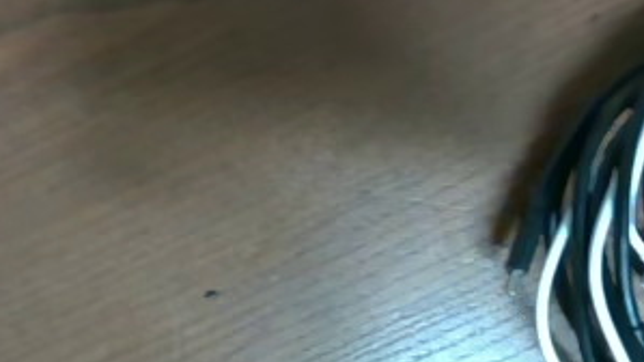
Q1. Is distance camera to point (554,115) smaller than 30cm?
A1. Yep

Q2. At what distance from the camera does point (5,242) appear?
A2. 21.5cm

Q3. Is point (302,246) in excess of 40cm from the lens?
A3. Nope

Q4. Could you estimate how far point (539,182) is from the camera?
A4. 19.9cm

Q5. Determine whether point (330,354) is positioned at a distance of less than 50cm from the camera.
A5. Yep

